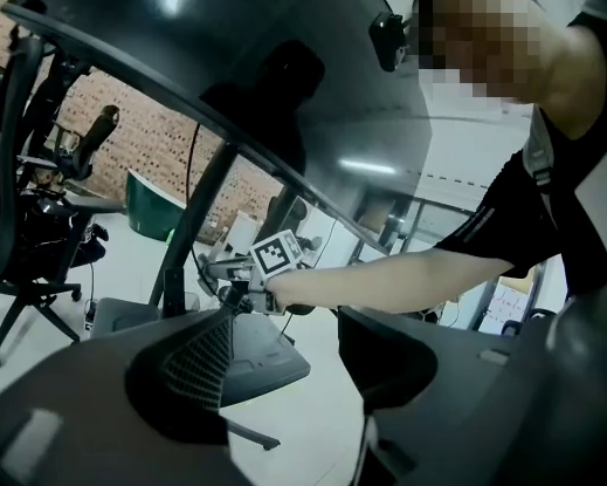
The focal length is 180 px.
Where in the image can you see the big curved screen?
(240, 69)

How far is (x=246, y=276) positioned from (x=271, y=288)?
5.5cm

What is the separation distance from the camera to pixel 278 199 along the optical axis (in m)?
0.485

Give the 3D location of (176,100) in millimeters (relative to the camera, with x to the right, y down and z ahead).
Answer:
(-152, -171, 140)

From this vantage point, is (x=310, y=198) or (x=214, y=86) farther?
(x=310, y=198)

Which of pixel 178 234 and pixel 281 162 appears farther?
pixel 178 234

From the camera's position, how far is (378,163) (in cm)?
45.7

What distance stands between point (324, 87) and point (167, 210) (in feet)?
7.926

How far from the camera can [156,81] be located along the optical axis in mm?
109

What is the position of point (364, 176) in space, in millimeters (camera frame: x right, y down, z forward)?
(161, -171, 431)

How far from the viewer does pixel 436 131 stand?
1.709 meters

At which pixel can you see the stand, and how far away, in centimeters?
(198,220), 33.4 centimeters

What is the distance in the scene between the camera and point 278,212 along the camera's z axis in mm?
482

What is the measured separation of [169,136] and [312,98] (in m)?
2.897

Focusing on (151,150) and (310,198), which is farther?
(151,150)

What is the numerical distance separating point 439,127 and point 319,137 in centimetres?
238.2

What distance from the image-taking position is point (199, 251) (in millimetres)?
2510

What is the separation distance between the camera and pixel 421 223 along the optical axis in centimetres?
323.3

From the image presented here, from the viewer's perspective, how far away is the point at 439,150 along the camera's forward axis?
2070 millimetres
